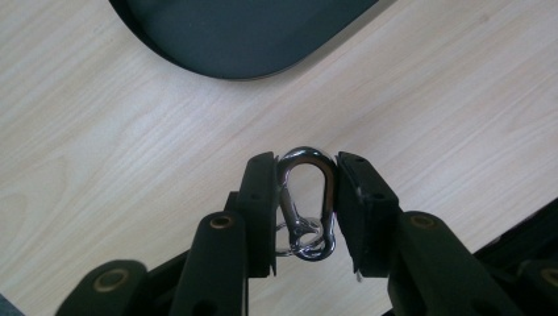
The depth of the steel carabiner near (x=305, y=200) is 21 centimetres.
Judging by eye, the spot at (x=432, y=42) is 20 centimetres from the camera.
Straight-line distance, the spot at (x=432, y=42) to the steel carabiner near (x=305, y=200): 14 centimetres.
Measured from the camera, the spot at (x=350, y=112) is 20 centimetres away.
